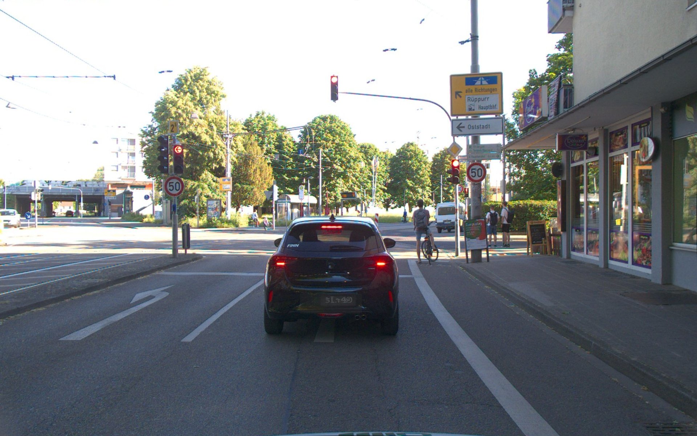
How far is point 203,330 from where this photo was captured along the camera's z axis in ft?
24.7

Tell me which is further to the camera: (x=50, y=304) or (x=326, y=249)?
(x=50, y=304)

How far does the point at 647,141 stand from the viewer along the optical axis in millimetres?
10995

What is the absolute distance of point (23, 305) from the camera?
8634mm

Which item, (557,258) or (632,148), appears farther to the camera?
(557,258)

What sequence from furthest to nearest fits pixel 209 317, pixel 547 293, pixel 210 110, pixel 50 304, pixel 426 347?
pixel 210 110 > pixel 547 293 > pixel 50 304 > pixel 209 317 > pixel 426 347

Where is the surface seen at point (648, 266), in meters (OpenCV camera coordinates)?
(5.85, 0.97, 11.62)

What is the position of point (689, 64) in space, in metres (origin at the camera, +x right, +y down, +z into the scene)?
(4.50, -1.92, 7.88)

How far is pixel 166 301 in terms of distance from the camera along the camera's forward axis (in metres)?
9.83

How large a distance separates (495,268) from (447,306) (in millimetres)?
5459

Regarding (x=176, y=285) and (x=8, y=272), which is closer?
(x=176, y=285)

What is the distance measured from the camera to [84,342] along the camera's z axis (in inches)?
265

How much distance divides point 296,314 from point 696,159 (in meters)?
8.12

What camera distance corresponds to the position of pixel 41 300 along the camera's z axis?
918 centimetres

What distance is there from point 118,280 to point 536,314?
816 cm

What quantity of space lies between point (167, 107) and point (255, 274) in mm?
46915

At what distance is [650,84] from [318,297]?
20.3 feet

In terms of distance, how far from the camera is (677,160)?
10584 mm

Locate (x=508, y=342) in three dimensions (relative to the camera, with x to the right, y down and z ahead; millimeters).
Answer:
(1856, 1473, 7069)

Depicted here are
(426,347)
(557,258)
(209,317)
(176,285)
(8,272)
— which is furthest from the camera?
(557,258)

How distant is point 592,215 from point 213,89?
5021cm

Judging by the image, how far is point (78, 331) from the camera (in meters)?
7.36

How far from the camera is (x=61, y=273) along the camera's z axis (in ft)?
46.8
